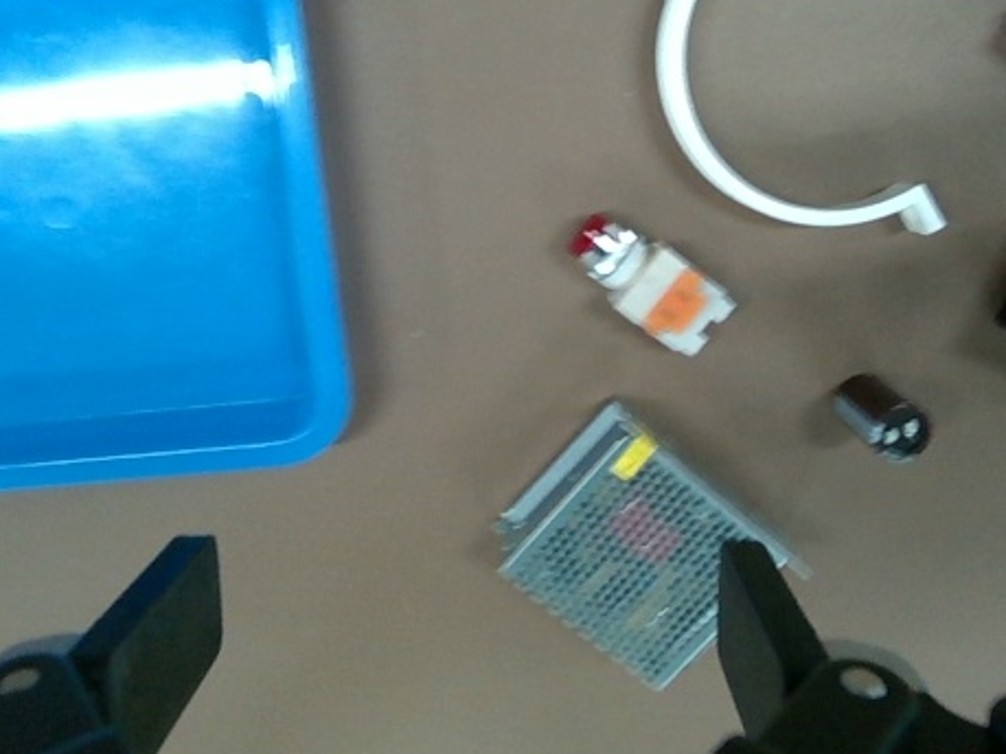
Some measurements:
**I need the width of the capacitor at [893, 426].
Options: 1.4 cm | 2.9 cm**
2.9 cm

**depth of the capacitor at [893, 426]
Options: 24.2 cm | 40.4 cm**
40.4 cm

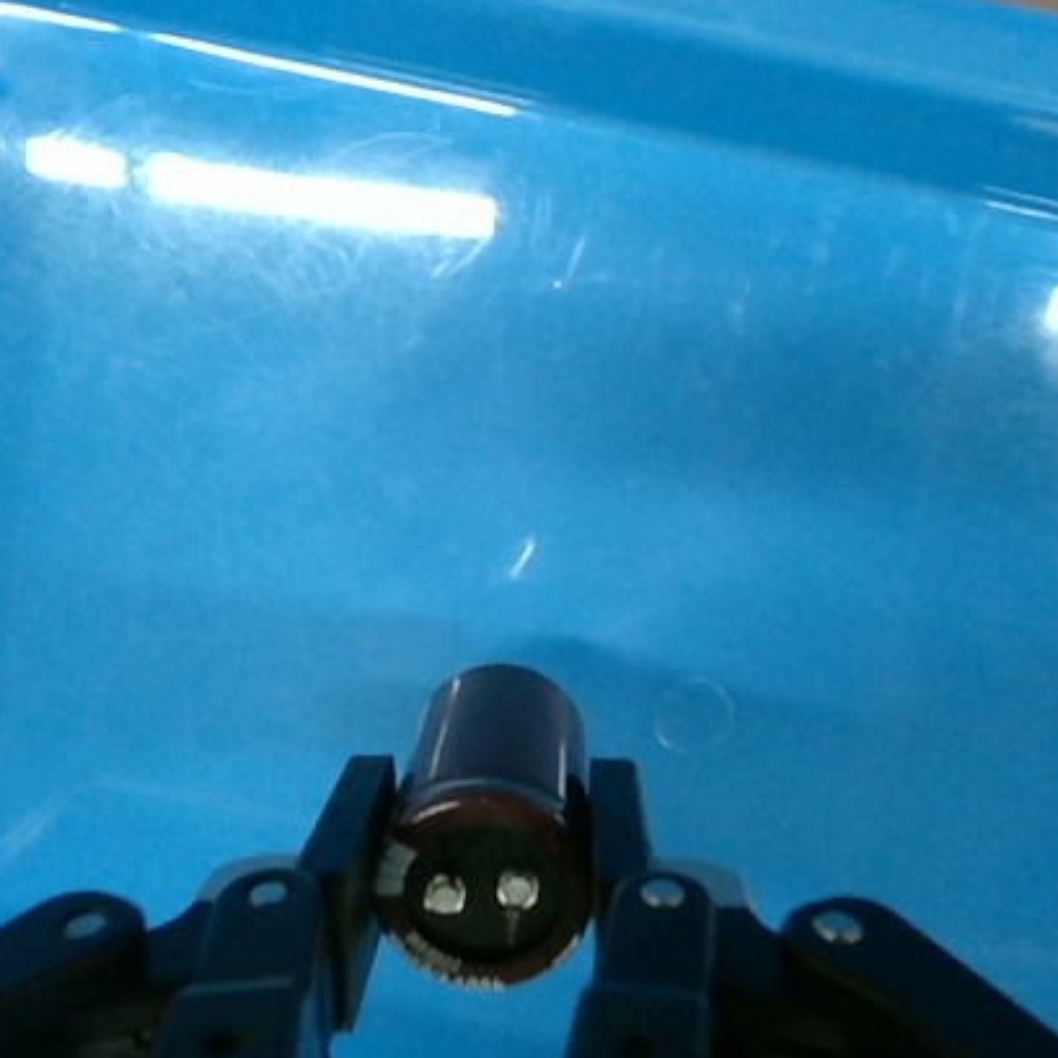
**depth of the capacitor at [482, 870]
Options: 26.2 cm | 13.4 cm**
13.4 cm

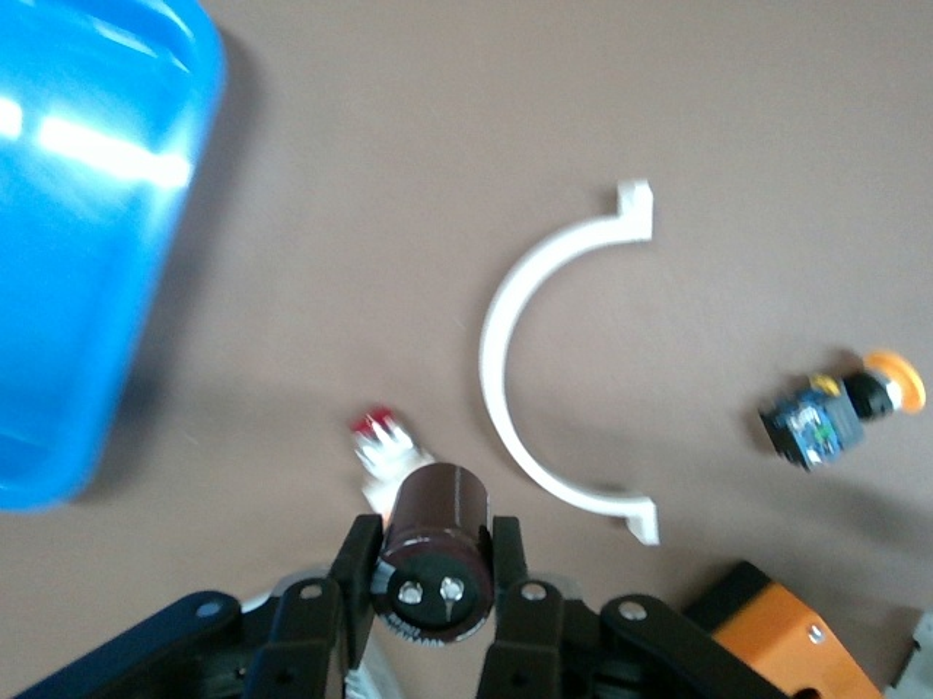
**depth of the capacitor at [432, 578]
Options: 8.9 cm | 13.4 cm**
13.4 cm

